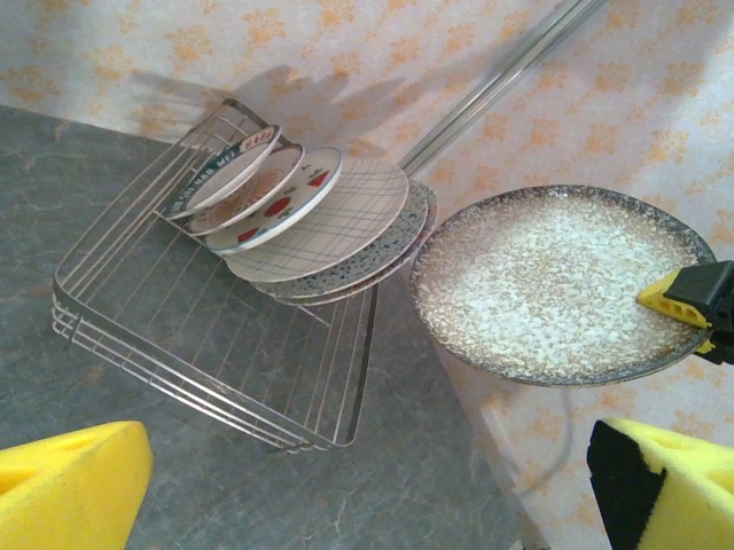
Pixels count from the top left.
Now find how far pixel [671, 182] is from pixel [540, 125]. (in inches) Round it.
About 9 inches.
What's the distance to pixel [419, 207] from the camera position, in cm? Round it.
About 55 centimetres.
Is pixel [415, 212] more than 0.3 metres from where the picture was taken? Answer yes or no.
Yes.
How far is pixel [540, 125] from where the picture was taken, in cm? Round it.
About 76 centimetres.
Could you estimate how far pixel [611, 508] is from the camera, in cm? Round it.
About 9 centimetres.
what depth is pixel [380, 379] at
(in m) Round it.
About 0.69 metres.
